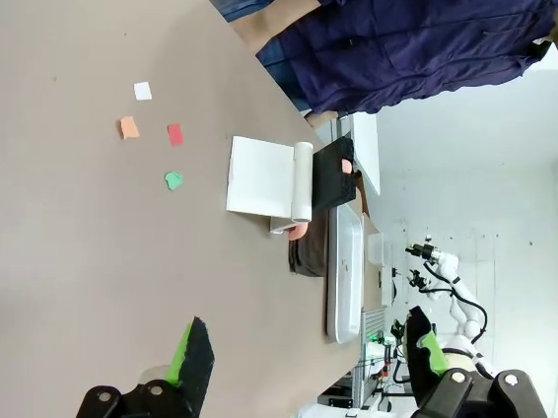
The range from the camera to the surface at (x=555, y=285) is 296.1cm.
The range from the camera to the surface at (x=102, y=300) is 25.9cm.
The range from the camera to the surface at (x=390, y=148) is 370.2cm.
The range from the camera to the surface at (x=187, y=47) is 37.9cm.
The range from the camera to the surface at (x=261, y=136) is 54.8cm.
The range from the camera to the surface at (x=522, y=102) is 267.4cm.
